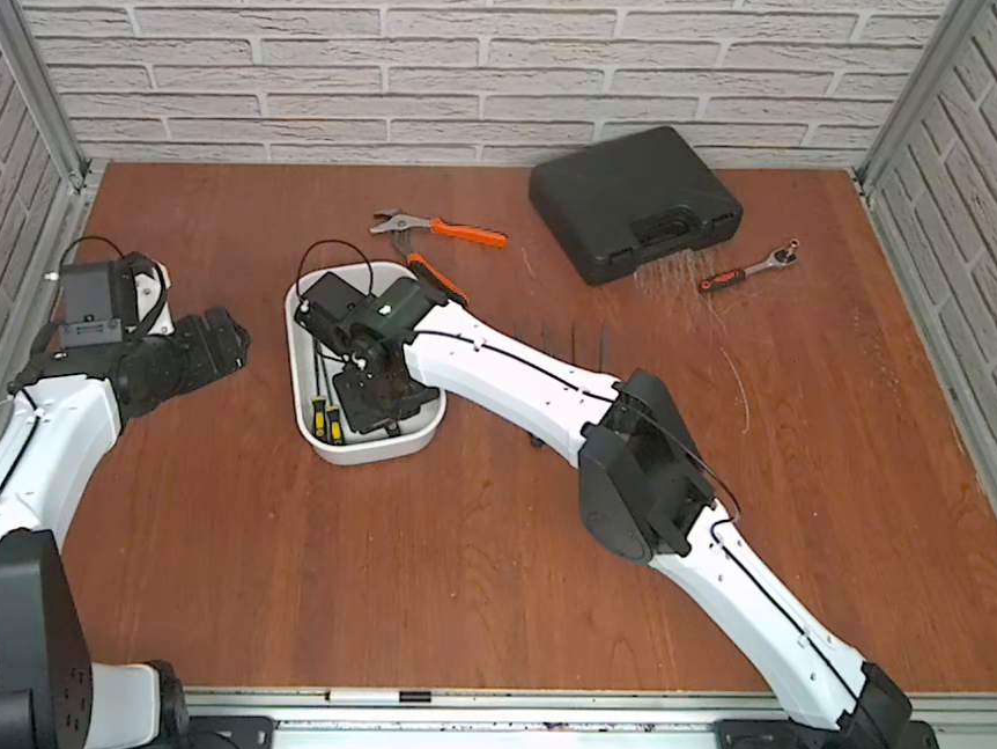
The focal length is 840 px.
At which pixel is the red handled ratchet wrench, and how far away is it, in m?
(783, 256), 1.115 m
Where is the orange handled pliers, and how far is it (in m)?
(399, 220), 1.161 m
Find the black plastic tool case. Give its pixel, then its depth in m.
(662, 196), 1.148 m
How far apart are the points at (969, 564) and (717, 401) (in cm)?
29.3
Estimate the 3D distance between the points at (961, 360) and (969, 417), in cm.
7.4
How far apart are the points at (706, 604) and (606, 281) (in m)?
0.503
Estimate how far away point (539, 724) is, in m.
0.786
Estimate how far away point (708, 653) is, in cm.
82.1
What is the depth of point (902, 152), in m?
1.195
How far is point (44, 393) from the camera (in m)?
0.595
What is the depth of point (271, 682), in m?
0.806
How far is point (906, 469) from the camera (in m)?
0.949
